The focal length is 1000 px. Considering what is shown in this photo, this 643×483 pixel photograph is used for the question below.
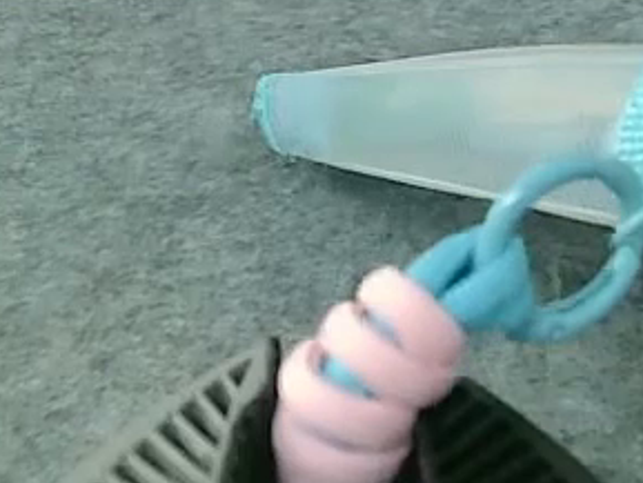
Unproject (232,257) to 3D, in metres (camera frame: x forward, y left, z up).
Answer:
(0.321, 0.028, -0.005)

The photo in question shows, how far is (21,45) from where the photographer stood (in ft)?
1.433

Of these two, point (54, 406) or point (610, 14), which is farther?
point (610, 14)

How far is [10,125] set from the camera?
0.391m

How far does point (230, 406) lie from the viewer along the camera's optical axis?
0.373ft

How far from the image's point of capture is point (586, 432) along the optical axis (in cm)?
25.5

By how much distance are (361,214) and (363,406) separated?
22.3 centimetres

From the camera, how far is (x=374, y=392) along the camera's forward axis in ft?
0.351

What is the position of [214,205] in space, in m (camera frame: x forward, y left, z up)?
(0.342, 0.036, 0.012)

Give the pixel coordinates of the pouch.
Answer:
(466,110)

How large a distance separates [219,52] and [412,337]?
12.91 inches

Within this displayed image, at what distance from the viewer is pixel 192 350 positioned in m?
0.293

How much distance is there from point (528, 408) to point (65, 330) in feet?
0.452

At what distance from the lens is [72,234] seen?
339 millimetres

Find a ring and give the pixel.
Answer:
(588,248)

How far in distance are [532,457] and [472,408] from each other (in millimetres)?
12

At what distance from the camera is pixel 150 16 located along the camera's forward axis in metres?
0.444

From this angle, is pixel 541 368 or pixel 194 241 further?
pixel 194 241

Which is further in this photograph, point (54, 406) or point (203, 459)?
point (54, 406)
